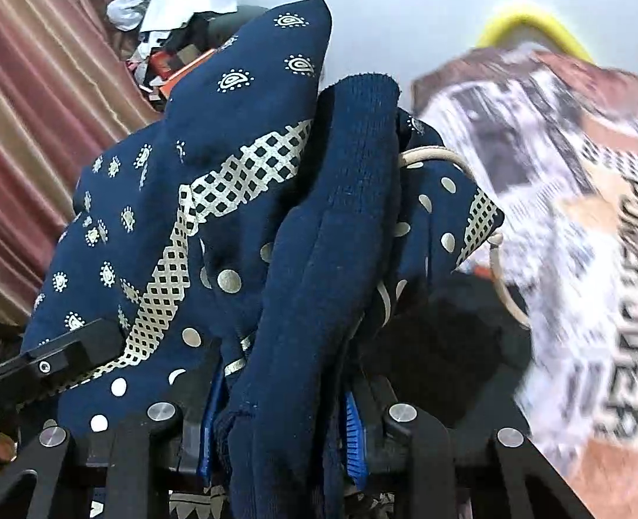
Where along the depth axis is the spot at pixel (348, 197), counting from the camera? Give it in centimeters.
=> It's about 9 centimeters away.
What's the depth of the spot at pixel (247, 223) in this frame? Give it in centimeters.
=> I'd estimate 10 centimeters.
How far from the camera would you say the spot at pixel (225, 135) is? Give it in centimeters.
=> 9 centimeters.
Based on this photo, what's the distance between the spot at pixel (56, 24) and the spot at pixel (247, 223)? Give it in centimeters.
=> About 183 centimeters apart.
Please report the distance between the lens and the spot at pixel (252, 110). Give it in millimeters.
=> It's 93 millimeters away.
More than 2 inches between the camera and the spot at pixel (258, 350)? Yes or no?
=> yes
